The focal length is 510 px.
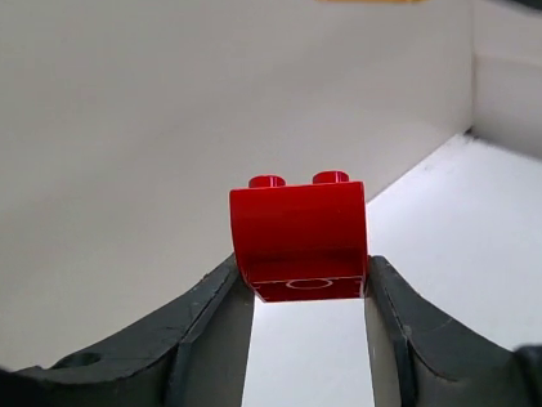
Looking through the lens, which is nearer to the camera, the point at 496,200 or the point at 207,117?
the point at 207,117

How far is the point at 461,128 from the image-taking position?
903mm

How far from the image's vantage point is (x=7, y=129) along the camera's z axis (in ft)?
1.596

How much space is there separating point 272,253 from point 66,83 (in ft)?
1.445

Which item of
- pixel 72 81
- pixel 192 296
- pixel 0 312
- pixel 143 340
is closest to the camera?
pixel 143 340

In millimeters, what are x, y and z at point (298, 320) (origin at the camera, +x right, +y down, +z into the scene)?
(37, 156, 674)

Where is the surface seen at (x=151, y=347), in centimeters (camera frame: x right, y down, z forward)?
(-1.9, 2.3, 8.3)

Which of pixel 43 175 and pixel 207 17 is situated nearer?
pixel 43 175

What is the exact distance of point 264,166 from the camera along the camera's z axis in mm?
672

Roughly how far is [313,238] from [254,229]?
0.047 ft

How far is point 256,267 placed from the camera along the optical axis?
12.8cm

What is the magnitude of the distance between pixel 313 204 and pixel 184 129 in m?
0.487

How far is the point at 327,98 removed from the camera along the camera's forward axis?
27.29 inches

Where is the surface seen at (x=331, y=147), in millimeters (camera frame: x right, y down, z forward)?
(89, -81, 731)

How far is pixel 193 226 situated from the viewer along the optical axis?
643mm

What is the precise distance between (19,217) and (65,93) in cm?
12.9

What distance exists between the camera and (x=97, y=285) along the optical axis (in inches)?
23.44

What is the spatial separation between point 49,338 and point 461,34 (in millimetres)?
743

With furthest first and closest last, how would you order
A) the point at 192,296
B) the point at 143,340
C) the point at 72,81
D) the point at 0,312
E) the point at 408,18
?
the point at 408,18, the point at 0,312, the point at 72,81, the point at 192,296, the point at 143,340

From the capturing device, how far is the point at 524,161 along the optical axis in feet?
2.595

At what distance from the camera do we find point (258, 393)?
60.3cm

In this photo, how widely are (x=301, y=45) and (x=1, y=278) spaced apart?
1.396ft

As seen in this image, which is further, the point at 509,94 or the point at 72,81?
the point at 509,94
